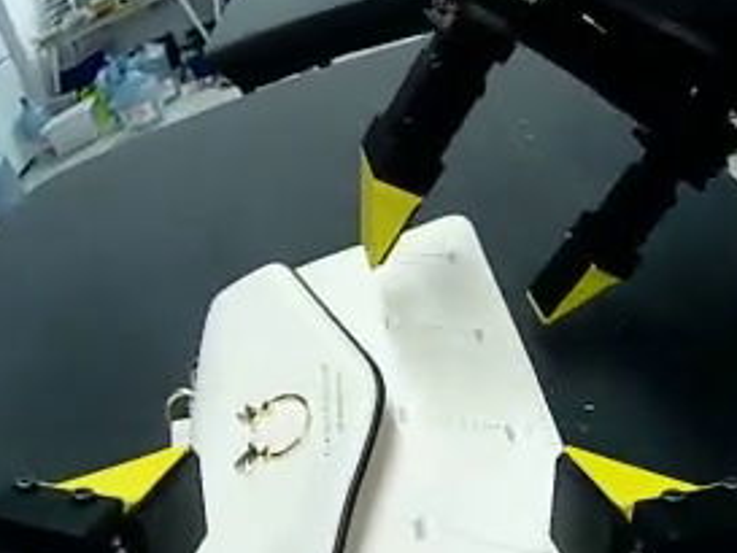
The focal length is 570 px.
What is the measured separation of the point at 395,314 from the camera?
234 millimetres

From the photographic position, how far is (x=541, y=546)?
142mm

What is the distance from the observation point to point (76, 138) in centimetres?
404.8

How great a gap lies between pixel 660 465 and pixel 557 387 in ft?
0.204

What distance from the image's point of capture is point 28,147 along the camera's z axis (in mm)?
4157

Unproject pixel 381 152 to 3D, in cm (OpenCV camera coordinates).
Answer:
(0.4, -4.2, 18.9)

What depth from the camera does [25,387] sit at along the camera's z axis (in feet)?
1.176

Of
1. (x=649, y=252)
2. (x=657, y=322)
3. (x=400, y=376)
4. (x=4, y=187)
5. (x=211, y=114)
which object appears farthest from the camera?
(x=4, y=187)

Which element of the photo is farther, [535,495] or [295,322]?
[295,322]

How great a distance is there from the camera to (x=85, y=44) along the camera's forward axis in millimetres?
4458

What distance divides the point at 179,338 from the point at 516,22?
0.281 metres

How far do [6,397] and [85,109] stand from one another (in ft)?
14.263

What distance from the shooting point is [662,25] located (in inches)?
4.88

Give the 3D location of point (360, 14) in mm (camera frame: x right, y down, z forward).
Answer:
(-17, -496, 1006)

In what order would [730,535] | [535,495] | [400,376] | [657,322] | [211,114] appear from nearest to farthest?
[730,535] → [535,495] → [400,376] → [657,322] → [211,114]

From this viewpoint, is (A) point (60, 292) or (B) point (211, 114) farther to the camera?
(B) point (211, 114)

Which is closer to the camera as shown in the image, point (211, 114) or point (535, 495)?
point (535, 495)

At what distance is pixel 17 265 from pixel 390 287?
1.573ft

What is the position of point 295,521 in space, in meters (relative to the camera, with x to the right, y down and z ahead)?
(-0.024, 0.079, 0.172)

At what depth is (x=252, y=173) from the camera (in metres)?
0.514

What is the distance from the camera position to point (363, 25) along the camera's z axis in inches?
40.10

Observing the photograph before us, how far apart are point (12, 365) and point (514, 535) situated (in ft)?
1.314

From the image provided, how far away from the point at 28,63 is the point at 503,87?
516.4 cm
